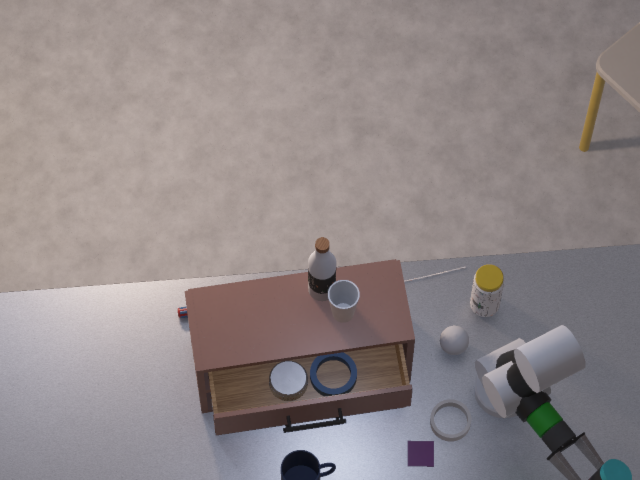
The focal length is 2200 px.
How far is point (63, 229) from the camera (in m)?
5.986
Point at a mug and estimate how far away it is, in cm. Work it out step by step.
Pixel: (303, 466)
Edges: (281, 465), (334, 465)
Apparent span = 334 - 281 = 53 px
True span ≈ 12.0 cm
Distance = focal length * true span / apparent span = 2200 * 12.0 / 53 = 498.1 cm
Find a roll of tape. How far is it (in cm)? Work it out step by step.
Pixel: (458, 406)
Edges: (450, 399), (450, 440)
Apparent span = 440 - 399 = 41 px
True span ≈ 9.7 cm
Distance = focal length * true span / apparent span = 2200 * 9.7 / 41 = 520.5 cm
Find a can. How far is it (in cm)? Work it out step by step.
Pixel: (288, 380)
Edges: (288, 360), (288, 400)
Apparent span = 400 - 360 = 40 px
True span ≈ 9.0 cm
Distance = focal length * true span / apparent span = 2200 * 9.0 / 40 = 495.0 cm
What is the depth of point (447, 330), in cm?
496.6
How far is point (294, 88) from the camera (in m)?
6.175
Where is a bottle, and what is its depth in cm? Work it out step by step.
Pixel: (321, 270)
Edges: (308, 269), (335, 269)
Apparent span = 335 - 308 = 27 px
True span ≈ 5.7 cm
Distance = focal length * true span / apparent span = 2200 * 5.7 / 27 = 464.4 cm
